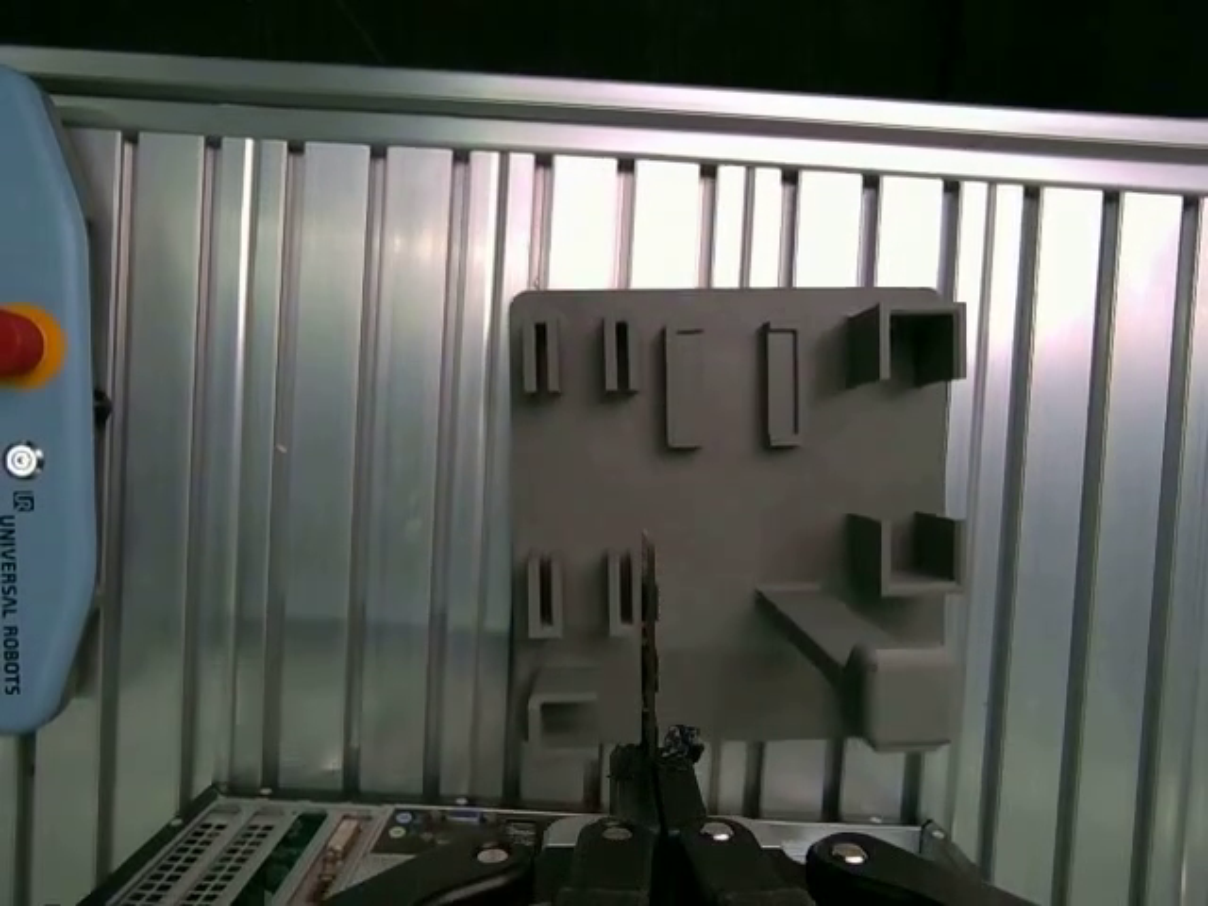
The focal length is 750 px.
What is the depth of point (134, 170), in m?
0.351
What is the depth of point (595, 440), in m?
0.354
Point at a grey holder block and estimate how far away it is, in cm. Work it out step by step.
Position in the image: (903, 570)
Endpoints: (849, 557), (962, 554)
Size in the image = √((962 − 849)² + (557 − 554)²) = 113 px
Actual size ≈ 5.0 cm
Distance = focal length × actual size / size in the image = 750 × 5.0 / 113 = 33.2 cm
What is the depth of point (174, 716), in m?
0.360
